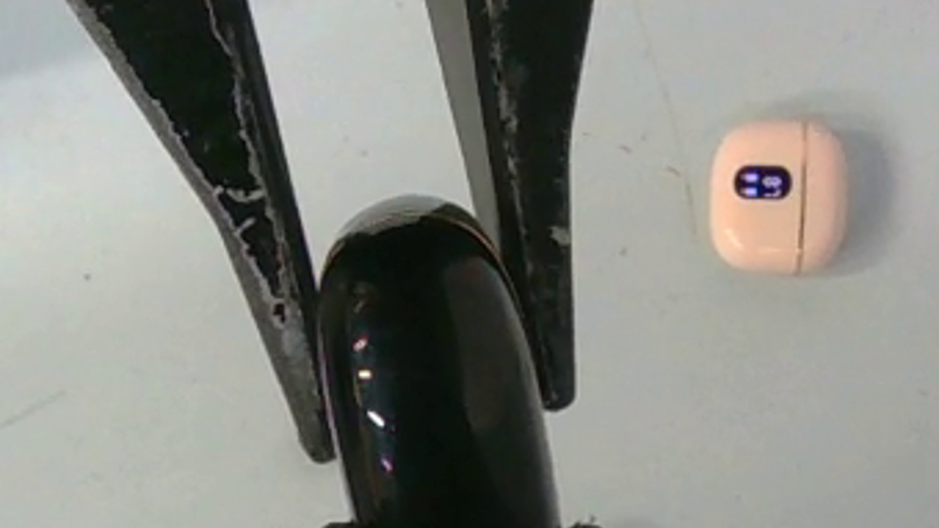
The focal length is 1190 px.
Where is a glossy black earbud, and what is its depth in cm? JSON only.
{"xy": [423, 357], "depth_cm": 12.5}
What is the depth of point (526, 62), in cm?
12.3
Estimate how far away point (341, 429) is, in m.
0.130
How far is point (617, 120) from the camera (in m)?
0.435
